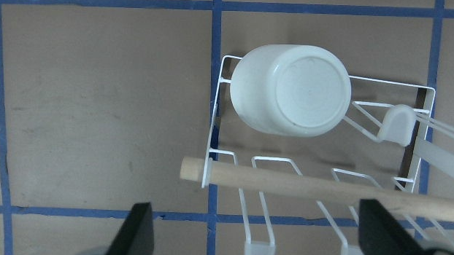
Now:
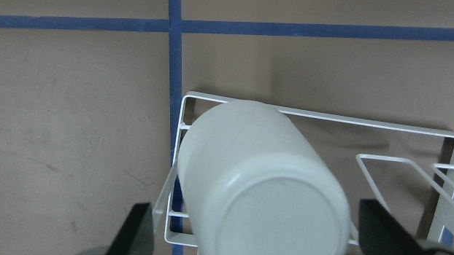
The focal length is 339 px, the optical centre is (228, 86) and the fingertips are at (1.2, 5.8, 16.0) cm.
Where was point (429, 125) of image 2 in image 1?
[406, 81]
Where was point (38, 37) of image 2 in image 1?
[113, 13]
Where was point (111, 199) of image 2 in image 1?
[162, 143]
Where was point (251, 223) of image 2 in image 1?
[295, 81]
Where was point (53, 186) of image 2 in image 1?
[116, 132]
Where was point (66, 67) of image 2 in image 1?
[133, 36]
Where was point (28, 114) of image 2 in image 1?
[100, 73]
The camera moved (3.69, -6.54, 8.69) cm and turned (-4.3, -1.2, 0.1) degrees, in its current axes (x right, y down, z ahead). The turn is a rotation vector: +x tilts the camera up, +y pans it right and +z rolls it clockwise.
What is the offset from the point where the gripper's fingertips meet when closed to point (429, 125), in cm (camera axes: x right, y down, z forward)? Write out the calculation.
In image 1: (406, 81)
Lens distortion: small
Corrected for the turn = (406, 81) rotated by (4.3, 1.2, -0.1) degrees = (416, 55)
Parallax in y = 55 - 125 = -70 px
Pixels from centre = 55 - 86 = -31 px
Depth = (focal length * move down - pixels from centre * move ahead) / parallax = (339 * (-6.54) - (-31) * 8.69) / (-70) = (-2217.06 - (-269.39)) / (-70) = -1947.67 / (-70) = 27.8 cm
Right of the camera = (x - centre x) * depth / focal length = (429 - 228) * 27.8 / 339 = 16.5 cm
Down from the camera = (y - centre y) * depth / focal length = (125 - 86) * 27.8 / 339 = 3.2 cm
From the fingertips = (right, down, depth) - fingertips = (16.5, 3.2, 27.8) - (1.2, 5.8, 16.0) = (15.3, -2.6, 11.8) cm
Would the fingertips close on that exact spot? no
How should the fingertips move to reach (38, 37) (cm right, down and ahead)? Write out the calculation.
In image 1: (113, 13)
Lens distortion: small
Corrected for the turn = (113, 13) rotated by (4.3, 1.2, -0.1) degrees = (119, -13)
Parallax in x = 119 - 38 = 81 px
Pixels from centre = 119 - 228 = -109 px
Depth = (focal length * move right - pixels from centre * move ahead) / parallax = (339 * 3.69 - (-109) * 8.69) / 81 = (1250.91 - (-947.21)) / 81 = 2198.12 / 81 = 27.1 cm
Right of the camera = (x - centre x) * depth / focal length = (38 - 228) * 27.1 / 339 = -15.2 cm
Down from the camera = (y - centre y) * depth / focal length = (37 - 86) * 27.1 / 339 = -3.9 cm
From the fingertips = (right, down, depth) - fingertips = (-15.2, -3.9, 27.1) - (1.2, 5.8, 16.0) = (-16.4, -9.7, 11.1) cm
Would the fingertips close on that exact spot? no
